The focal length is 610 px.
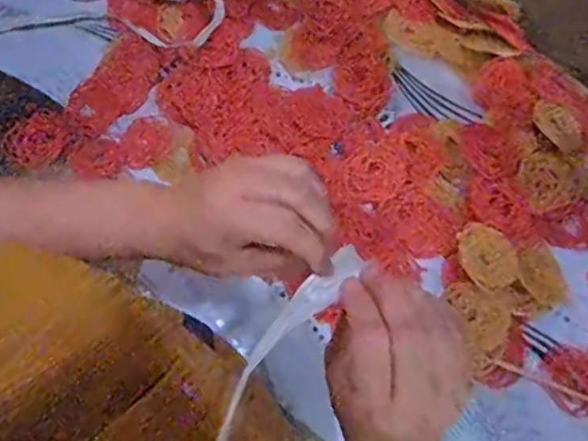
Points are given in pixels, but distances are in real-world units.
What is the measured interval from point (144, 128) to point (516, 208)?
0.404 m

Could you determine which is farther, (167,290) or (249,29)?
(249,29)

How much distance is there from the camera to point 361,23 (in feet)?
2.323

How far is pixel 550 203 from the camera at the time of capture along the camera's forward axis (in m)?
0.683

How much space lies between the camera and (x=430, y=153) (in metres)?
0.680

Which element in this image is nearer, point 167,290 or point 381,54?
point 167,290

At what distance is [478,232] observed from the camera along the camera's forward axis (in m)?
0.651

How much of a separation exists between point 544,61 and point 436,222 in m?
0.227

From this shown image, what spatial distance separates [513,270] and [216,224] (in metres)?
0.412

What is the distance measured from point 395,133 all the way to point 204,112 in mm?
214

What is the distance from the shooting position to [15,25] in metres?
0.669

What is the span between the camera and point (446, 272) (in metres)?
0.647

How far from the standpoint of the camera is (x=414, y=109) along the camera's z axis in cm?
69.5

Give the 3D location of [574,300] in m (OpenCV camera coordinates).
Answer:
(0.284, 0.076, 0.676)

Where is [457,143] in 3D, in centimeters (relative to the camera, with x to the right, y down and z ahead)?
(17.7, -8.9, 68.5)

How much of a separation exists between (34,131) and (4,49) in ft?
0.367

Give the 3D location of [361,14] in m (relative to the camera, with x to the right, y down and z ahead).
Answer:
(0.080, -0.247, 0.710)

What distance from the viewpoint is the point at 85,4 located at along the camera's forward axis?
682 millimetres

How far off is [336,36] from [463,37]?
14.5cm

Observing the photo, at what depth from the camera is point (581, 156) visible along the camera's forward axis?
2.307 ft

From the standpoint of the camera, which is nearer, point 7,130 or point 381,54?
point 7,130
